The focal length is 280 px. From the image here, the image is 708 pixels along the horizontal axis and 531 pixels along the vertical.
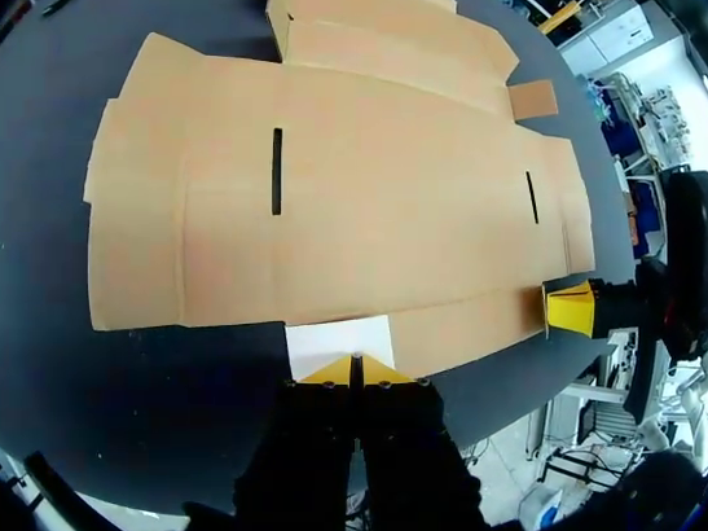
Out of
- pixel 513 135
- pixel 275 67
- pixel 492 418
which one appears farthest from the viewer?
pixel 513 135

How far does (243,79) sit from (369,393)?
160 mm

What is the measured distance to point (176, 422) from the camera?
3.50 inches

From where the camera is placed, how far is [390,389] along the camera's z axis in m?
0.087

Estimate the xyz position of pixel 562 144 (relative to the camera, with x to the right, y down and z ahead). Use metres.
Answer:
(0.210, -0.120, 0.196)

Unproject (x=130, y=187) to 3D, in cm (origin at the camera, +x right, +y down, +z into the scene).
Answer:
(-10.6, -3.6, 9.3)

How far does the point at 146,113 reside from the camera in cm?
9.5

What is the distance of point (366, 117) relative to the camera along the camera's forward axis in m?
0.137

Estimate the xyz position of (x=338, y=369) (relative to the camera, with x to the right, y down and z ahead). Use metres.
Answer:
(-0.006, 0.041, 0.102)

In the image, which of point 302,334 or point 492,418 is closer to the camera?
point 302,334

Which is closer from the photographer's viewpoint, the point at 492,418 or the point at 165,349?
the point at 165,349

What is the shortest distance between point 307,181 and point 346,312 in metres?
0.062

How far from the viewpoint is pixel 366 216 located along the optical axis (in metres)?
0.129

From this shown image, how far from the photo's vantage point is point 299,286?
0.114 meters

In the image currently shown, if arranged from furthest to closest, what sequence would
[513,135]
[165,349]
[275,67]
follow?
[513,135] → [275,67] → [165,349]

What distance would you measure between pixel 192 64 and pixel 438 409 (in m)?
0.203

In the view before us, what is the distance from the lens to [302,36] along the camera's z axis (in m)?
0.129

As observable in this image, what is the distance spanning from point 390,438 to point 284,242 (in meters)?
0.086

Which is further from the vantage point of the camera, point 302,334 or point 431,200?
point 431,200

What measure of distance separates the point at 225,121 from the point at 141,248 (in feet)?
0.236

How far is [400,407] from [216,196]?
0.360ft

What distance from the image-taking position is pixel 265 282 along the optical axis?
11.0 cm

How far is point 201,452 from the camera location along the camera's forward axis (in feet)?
0.297
